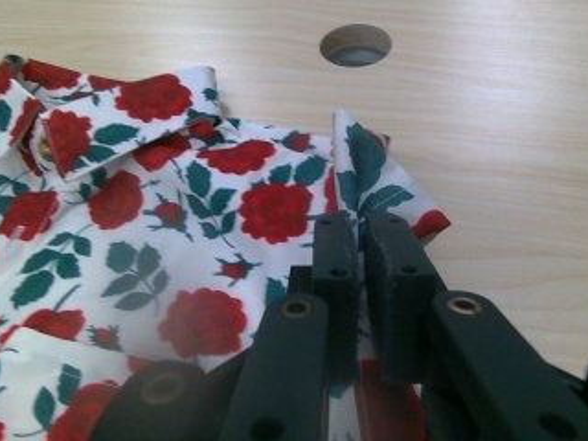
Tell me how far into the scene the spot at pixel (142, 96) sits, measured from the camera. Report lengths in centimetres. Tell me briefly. 22.7 centimeters.
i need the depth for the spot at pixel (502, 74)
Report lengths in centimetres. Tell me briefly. Approximately 24.0 centimeters.
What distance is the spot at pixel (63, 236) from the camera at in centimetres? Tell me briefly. That's 21.5 centimeters.
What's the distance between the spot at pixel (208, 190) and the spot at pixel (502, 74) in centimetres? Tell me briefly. It comes to 19.3 centimeters.
